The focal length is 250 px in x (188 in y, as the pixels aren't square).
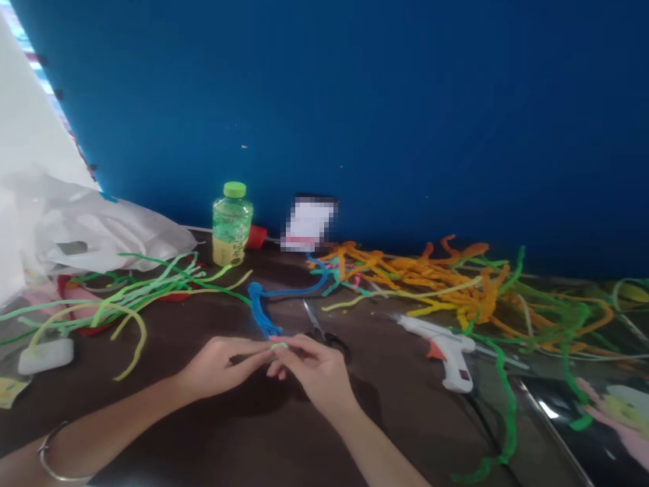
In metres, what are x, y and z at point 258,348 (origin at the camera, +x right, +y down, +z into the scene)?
(-0.074, 0.162, 0.273)

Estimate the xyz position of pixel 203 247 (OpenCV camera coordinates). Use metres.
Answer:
(-0.246, 0.011, 0.472)

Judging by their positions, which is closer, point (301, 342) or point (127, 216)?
point (301, 342)

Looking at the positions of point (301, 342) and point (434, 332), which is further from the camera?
point (434, 332)

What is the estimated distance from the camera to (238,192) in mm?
326

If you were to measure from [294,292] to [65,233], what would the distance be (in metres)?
0.373

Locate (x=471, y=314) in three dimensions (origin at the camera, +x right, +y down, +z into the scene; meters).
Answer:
(0.237, 0.163, 0.521)

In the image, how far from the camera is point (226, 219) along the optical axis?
13.40 inches

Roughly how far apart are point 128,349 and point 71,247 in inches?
8.66

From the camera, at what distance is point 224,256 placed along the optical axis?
41.1cm

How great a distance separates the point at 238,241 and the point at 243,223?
0.159 ft

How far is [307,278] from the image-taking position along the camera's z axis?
48.8 cm

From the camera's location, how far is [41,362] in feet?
0.667

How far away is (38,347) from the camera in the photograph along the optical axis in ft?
0.683

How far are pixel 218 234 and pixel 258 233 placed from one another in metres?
0.119

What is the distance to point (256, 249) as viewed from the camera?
50.1 cm

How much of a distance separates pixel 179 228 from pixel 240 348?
0.303 meters

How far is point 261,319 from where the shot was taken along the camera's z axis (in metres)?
0.354

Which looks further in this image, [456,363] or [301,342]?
[456,363]

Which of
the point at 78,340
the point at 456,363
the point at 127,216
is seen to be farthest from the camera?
the point at 456,363

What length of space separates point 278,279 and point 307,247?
0.115m

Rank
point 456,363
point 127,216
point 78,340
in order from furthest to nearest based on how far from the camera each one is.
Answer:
point 456,363 → point 127,216 → point 78,340

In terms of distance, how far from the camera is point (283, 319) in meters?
0.391
